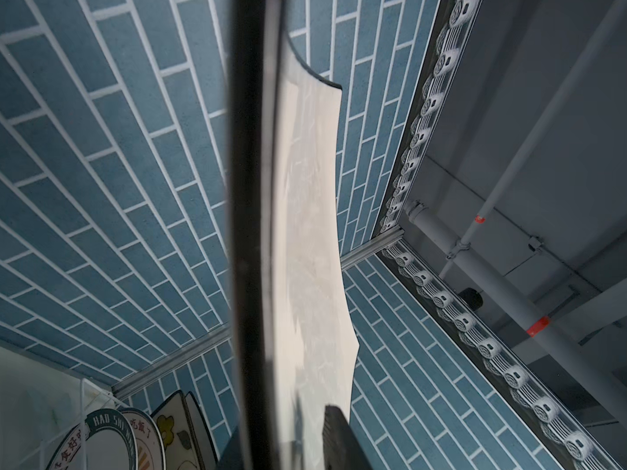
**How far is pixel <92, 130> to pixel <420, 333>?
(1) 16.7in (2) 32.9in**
(2)

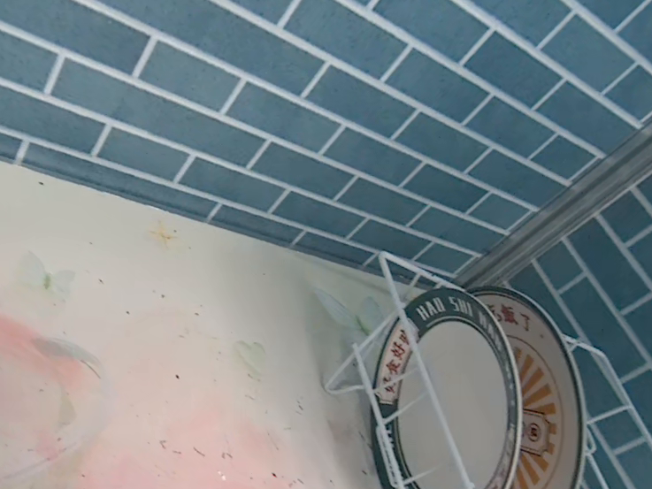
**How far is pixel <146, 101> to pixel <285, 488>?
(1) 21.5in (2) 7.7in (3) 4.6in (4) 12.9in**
(4)

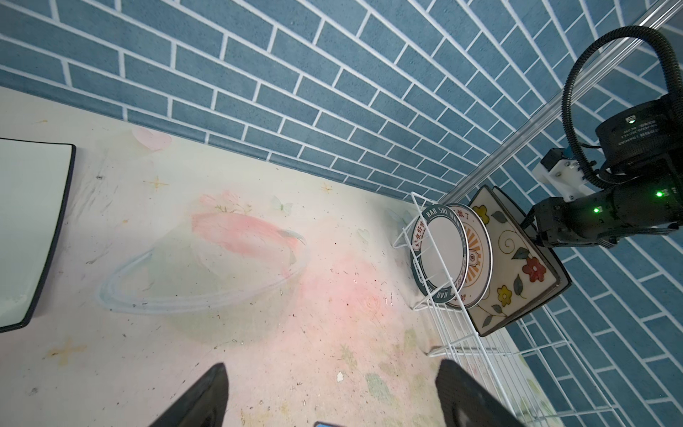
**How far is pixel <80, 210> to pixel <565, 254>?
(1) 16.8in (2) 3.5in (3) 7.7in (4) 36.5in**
(4)

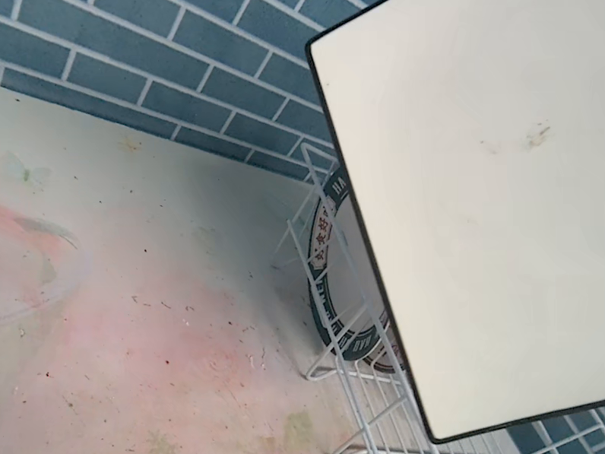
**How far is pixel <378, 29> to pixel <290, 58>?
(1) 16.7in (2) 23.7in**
(1)

